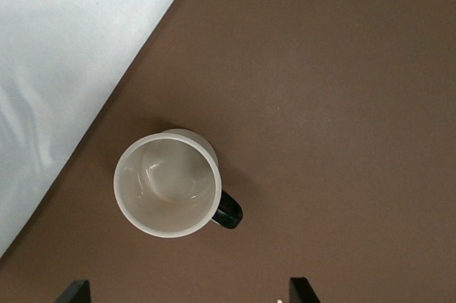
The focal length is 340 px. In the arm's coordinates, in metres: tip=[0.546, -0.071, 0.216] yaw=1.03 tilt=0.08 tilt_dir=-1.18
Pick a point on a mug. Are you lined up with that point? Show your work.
Mug: at (168, 180)
Where the gripper would land: (210, 181)
Offset right in the picture: about -0.046 m
Offset up in the picture: about -0.001 m
Picture right, in the arm's axes = (cos(yaw), sin(yaw)) = (cos(1.03), sin(1.03)) = (0.515, 0.857)
Picture up, in the arm's axes = (-sin(yaw), cos(yaw)) = (-0.857, 0.515)
Move = offset right * picture right + offset up * picture up = -0.046 * (0.515, 0.857) + (-0.001) * (-0.857, 0.515) = (-0.023, -0.040) m
Target = tip + move = (0.546, -0.071) + (-0.023, -0.040) = (0.523, -0.111) m
Length of the move = sqrt((-0.023)^2 + (-0.040)^2) = 0.046 m
Lined up (within 0.02 m)? 0.046 >= 0.02, so no
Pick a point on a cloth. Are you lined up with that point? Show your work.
Cloth: at (20, 64)
Where the gripper would land: (210, 181)
Offset right in the picture: about -0.204 m
Offset up in the picture: about 0.128 m
Picture right, in the arm's axes = (cos(yaw), sin(yaw)) = (cos(1.03), sin(1.03)) = (0.515, 0.857)
Picture up, in the arm's axes = (-sin(yaw), cos(yaw)) = (-0.857, 0.515)
Move = offset right * picture right + offset up * picture up = -0.204 * (0.515, 0.857) + 0.128 * (-0.857, 0.515) = (-0.215, -0.109) m
Target = tip + move = (0.546, -0.071) + (-0.215, -0.109) = (0.331, -0.180) m
Length of the move = sqrt((-0.215)^2 + (-0.109)^2) = 0.241 m
Lined up (within 0.02 m)? 0.241 >= 0.02, so no
